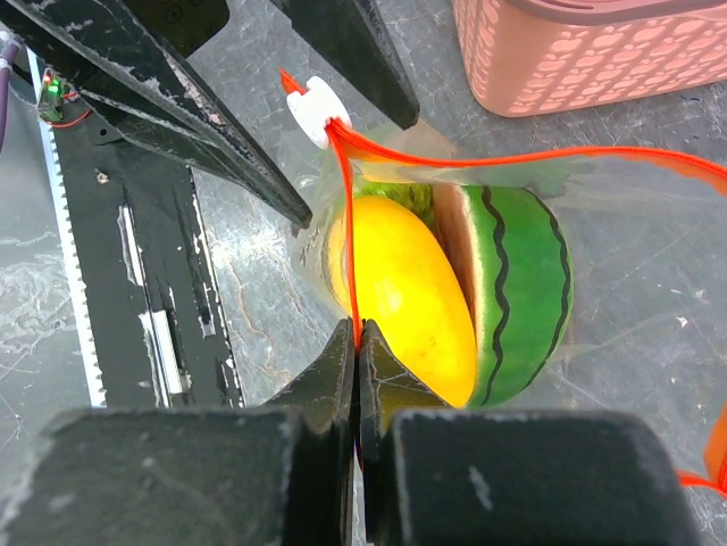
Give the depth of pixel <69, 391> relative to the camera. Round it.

Roughly 15 in.

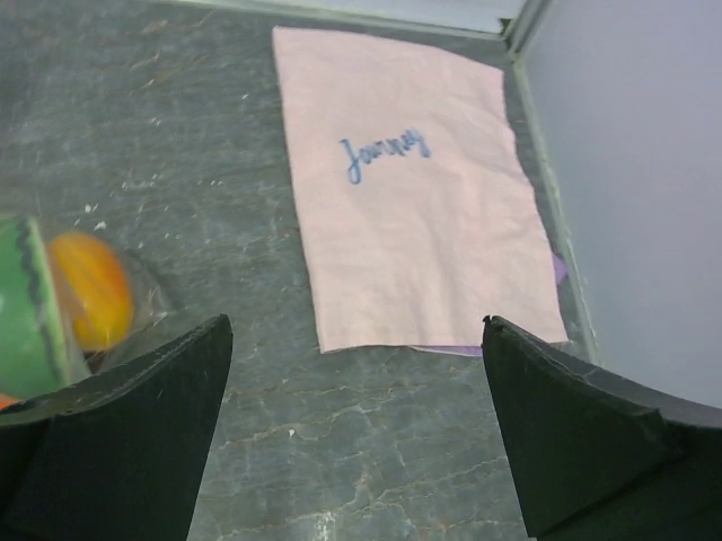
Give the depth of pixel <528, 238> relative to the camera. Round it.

Roughly 19 in.

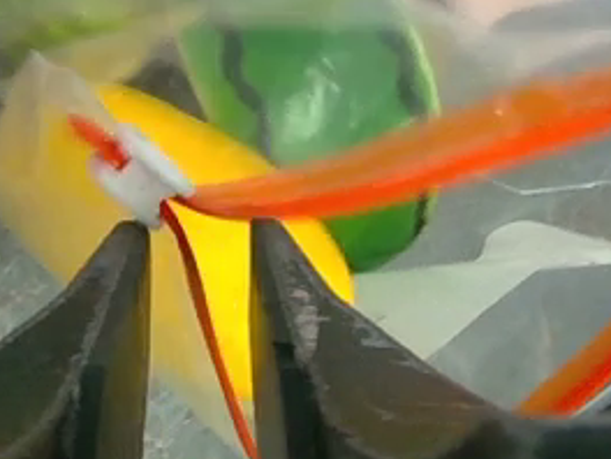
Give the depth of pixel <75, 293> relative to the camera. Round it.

Roughly 4 in.

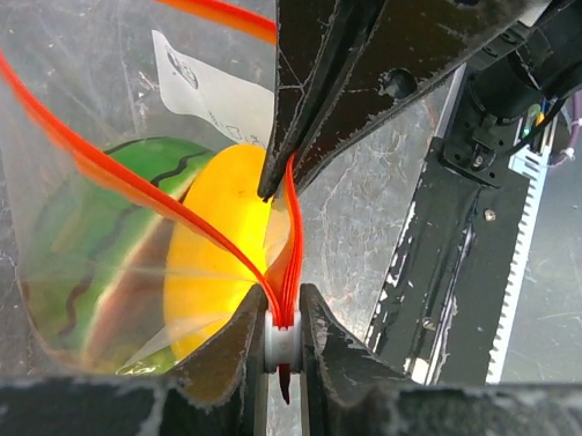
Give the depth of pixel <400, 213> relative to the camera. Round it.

Roughly 16 in.

